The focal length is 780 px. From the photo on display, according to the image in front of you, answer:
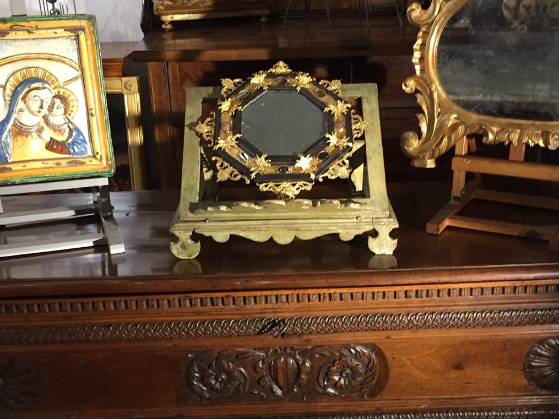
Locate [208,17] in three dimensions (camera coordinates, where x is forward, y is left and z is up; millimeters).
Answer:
(3692, 334, 899)

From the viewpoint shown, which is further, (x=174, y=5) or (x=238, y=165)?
(x=174, y=5)

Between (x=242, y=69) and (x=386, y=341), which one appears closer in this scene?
(x=386, y=341)

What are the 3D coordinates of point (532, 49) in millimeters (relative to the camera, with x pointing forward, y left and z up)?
(1971, -640, 402)

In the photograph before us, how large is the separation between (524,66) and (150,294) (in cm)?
110

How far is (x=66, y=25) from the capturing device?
2.00m

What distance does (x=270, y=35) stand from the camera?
11.1 ft

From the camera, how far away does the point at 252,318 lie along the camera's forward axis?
1893mm

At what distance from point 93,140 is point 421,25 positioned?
91 cm

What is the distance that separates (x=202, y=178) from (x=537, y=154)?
2.05 m

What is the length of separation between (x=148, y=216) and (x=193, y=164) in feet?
1.05

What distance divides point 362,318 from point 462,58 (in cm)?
72

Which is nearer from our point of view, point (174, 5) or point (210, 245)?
point (210, 245)

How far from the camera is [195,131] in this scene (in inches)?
79.6

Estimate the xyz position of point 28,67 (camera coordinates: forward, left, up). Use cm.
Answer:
(199, 64, 36)

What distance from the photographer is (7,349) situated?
1.93m

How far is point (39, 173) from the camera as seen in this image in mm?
2030

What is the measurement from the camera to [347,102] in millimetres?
2019

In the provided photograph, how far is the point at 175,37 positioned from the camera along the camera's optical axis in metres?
3.49

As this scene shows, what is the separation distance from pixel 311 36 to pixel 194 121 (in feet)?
4.67

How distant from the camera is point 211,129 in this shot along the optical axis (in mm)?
2001
